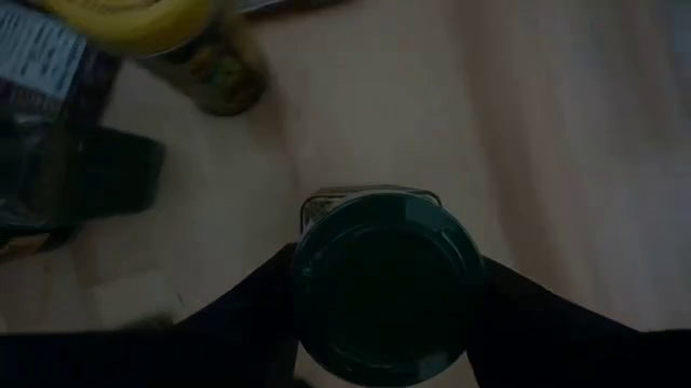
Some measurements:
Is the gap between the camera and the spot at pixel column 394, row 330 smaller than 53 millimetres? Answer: no
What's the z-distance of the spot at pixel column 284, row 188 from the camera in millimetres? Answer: 208 millimetres
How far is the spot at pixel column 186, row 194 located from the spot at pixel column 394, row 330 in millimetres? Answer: 167 millimetres
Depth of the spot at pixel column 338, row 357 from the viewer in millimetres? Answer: 80 millimetres
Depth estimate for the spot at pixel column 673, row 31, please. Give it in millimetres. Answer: 213 millimetres
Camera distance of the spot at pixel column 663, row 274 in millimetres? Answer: 221 millimetres
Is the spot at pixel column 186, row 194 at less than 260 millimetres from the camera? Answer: yes
